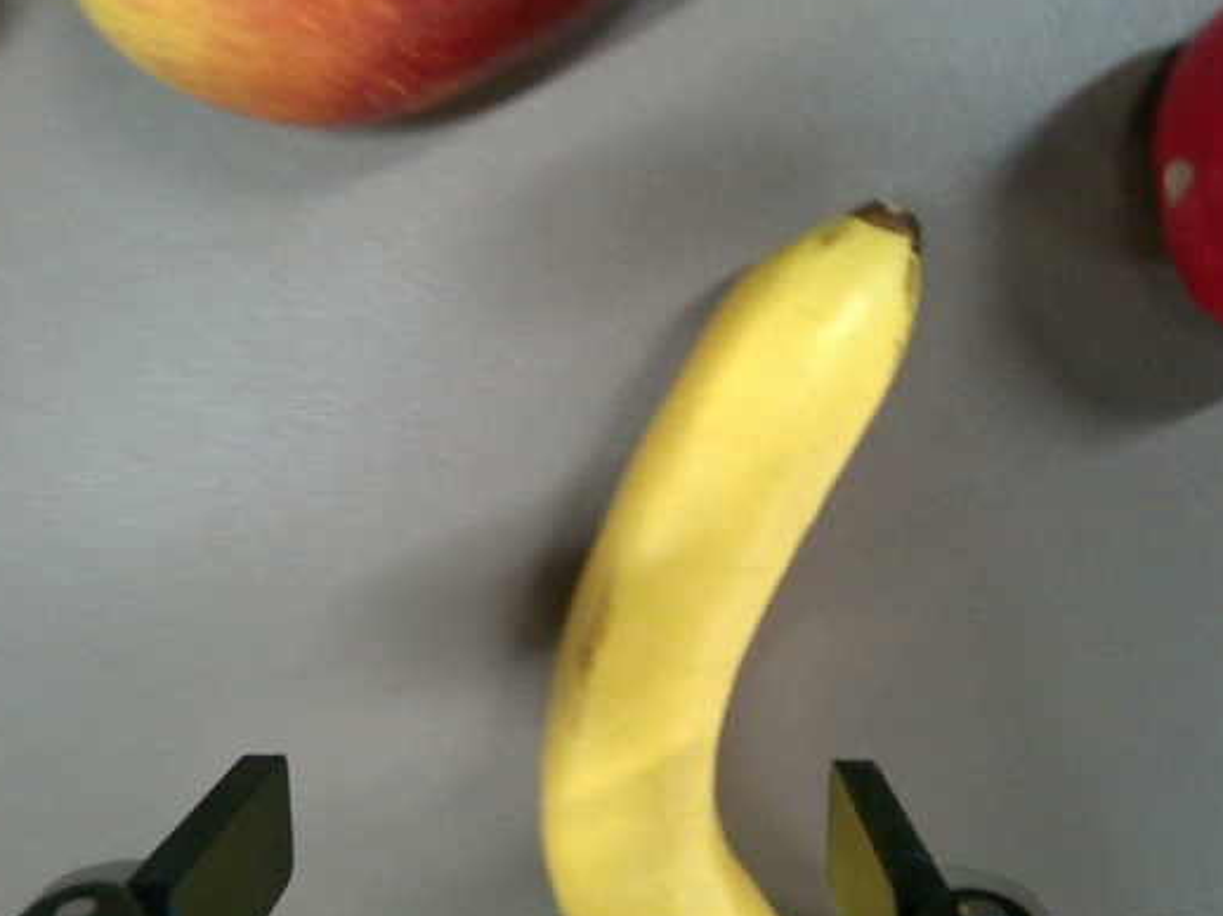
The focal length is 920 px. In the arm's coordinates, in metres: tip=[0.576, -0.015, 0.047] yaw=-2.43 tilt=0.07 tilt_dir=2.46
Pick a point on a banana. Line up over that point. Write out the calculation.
Banana: at (728, 548)
Spot straight below the gripper: (564, 756)
Gap right in the picture ≈ 0.032 m
Gap up in the picture ≈ 0.044 m
Picture right, in the arm's axes = (cos(yaw), sin(yaw)) = (cos(-2.43), sin(-2.43)) = (-0.757, -0.653)
Picture up, in the arm's axes = (-sin(yaw), cos(yaw)) = (0.653, -0.757)
Move = gap right * picture right + gap up * picture up = 0.032 * (-0.757, -0.653) + 0.044 * (0.653, -0.757) = (0.005, -0.054) m
New position = tip + move = (0.576, -0.015) + (0.005, -0.054) = (0.581, -0.069) m
Distance to move = sqrt(0.005^2 + (-0.054)^2) = 0.054 m
Lined up before moving (within 0.02 m)? 0.054 >= 0.02, so no
